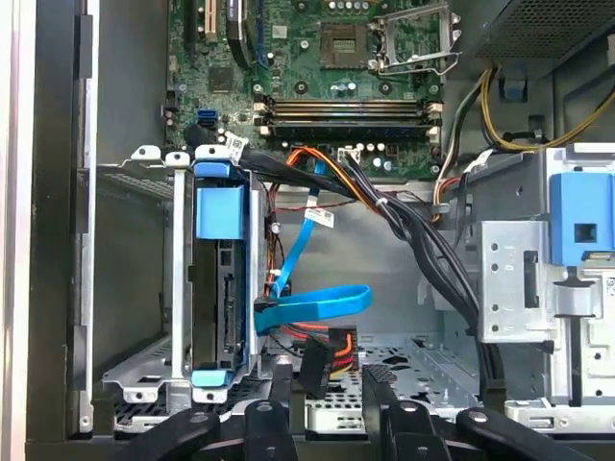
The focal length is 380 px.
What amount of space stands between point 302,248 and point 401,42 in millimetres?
209

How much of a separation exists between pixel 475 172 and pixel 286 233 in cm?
16.5

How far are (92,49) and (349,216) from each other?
0.23 m

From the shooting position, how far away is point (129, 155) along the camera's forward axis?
0.26m

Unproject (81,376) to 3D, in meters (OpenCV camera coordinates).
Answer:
(-0.108, 0.067, 0.180)

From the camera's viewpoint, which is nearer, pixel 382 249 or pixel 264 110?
pixel 264 110

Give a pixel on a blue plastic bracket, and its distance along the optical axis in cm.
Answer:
[221, 213], 19.4 cm

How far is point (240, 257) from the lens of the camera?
203 mm

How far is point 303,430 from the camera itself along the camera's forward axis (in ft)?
0.59

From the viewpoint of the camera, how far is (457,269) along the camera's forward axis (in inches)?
9.33

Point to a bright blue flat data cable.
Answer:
[318,304]

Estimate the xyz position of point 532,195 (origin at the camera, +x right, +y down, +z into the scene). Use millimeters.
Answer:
(122, -22, 202)

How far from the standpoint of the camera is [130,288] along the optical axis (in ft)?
0.88

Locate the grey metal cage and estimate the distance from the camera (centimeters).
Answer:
[135,375], 20.6 centimeters

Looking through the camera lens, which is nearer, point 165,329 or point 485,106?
point 485,106

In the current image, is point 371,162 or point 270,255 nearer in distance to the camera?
point 270,255

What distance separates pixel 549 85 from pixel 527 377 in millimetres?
279

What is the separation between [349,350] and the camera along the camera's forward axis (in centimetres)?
19.4

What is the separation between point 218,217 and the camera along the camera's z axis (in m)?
0.19

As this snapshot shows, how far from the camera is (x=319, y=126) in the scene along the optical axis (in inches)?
12.07
